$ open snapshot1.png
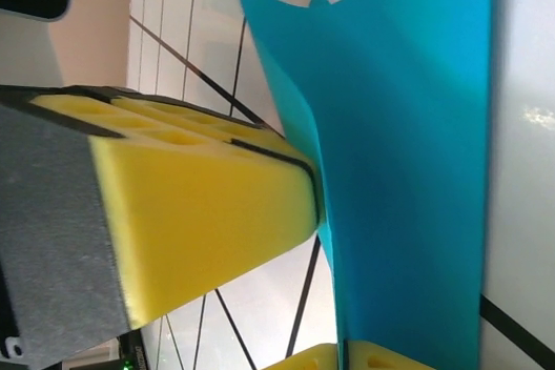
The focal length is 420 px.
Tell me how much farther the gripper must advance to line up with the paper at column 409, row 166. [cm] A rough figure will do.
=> 2
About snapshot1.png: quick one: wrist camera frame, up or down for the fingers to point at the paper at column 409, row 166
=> up
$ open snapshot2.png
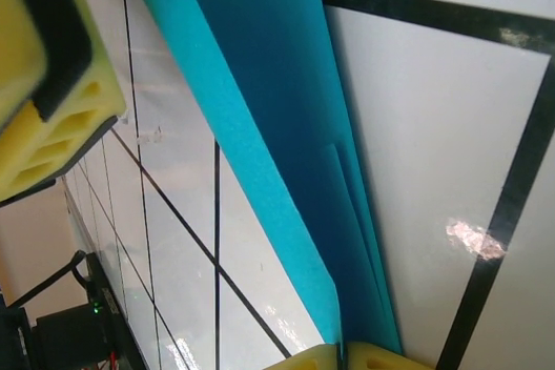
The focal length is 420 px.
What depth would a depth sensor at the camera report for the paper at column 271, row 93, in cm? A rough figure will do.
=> 8
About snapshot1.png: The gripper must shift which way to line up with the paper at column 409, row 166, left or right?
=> right
